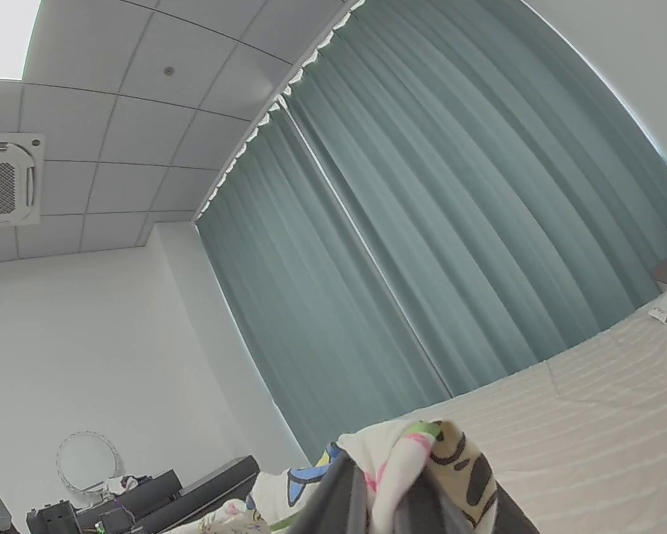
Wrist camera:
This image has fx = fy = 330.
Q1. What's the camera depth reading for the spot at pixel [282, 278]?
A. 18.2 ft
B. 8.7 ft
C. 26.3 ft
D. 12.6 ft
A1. B.

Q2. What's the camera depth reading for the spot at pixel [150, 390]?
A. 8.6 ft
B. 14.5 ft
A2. A.

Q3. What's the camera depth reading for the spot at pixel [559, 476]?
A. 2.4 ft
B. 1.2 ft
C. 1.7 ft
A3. C.

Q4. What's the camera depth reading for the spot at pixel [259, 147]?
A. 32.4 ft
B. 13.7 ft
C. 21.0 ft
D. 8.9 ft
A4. D.

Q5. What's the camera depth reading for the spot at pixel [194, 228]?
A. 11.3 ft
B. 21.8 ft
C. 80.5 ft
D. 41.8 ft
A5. A.

